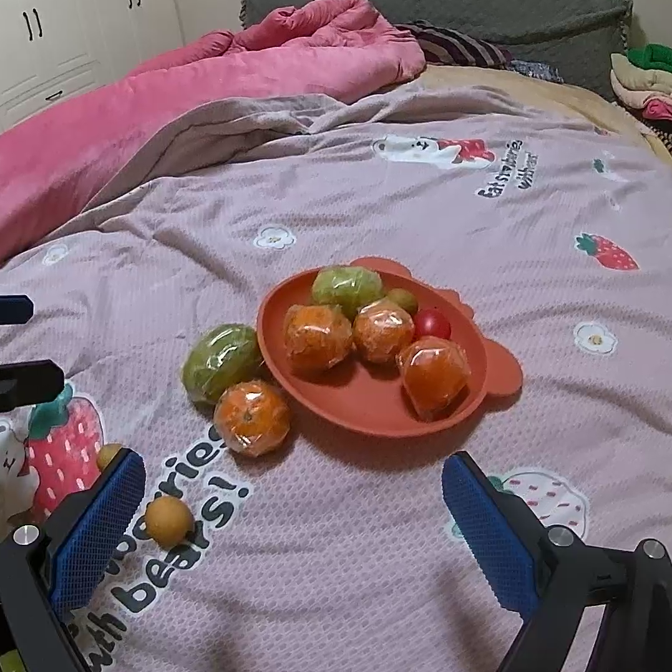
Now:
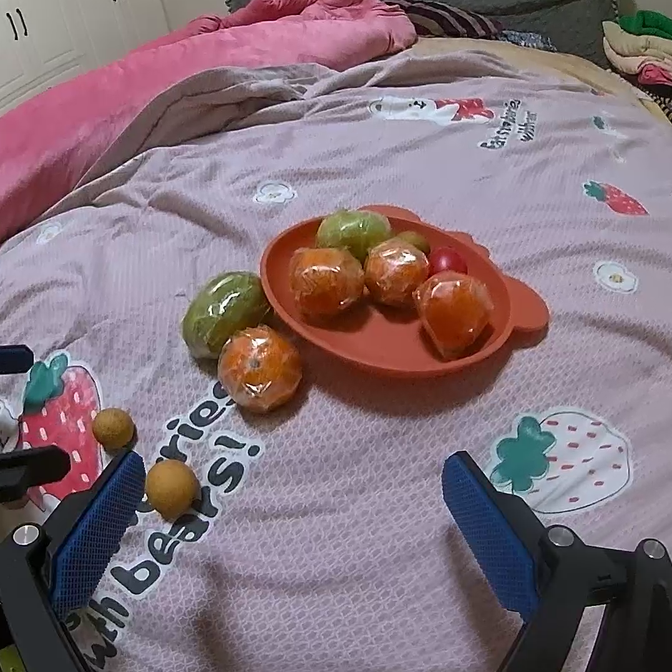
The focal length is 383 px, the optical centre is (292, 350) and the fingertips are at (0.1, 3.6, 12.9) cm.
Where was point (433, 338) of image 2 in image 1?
[411, 399]
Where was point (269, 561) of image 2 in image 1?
[252, 590]
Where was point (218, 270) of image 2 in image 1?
[217, 315]
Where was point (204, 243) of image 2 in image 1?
[205, 283]
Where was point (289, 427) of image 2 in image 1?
[275, 473]
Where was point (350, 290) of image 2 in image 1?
[339, 349]
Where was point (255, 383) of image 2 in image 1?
[247, 435]
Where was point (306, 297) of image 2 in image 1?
[297, 355]
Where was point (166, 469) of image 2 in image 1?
[164, 505]
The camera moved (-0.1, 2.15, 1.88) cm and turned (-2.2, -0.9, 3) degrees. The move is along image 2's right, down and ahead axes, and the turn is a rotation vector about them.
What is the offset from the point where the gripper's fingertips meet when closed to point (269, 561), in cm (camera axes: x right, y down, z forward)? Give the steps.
Same point in image 1: (252, 590)
Lens distortion: too large to triangulate
Estimated depth ≈ 14.2 cm
Right of the camera ≈ -1.0 cm
Down from the camera ≈ 8.8 cm
From the fingertips = (right, down, depth) − fingertips = (-1.0, 8.8, 14.2) − (0.1, 3.6, 12.9) = (-1.1, 5.2, 1.3) cm
Is that point where the fingertips would close? no
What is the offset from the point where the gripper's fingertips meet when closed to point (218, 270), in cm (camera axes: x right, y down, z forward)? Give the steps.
Same point in image 1: (217, 315)
Lens distortion: small
Without the rotation = (217, 315) rotated by (2.2, 0.9, -3) degrees = (221, 304)
Disparity in y = 304 − 270 = 34 px
Pixels from centre = 304 − 350 = -46 px
Depth = (focal length × move down − pixels from centre × move ahead) / disparity = (383 × 2.15 − (-46) × 1.88) / 34 = (823.45 − (-86.48)) / 34 = 909.93 / 34 = 26.8 cm
Right of the camera ≈ -5.4 cm
Down from the camera ≈ -5.8 cm
From the fingertips = (right, down, depth) − fingertips = (-5.4, -5.8, 26.8) − (0.1, 3.6, 12.9) = (-5.5, -9.4, 13.9) cm
Is that point where the fingertips would close? no
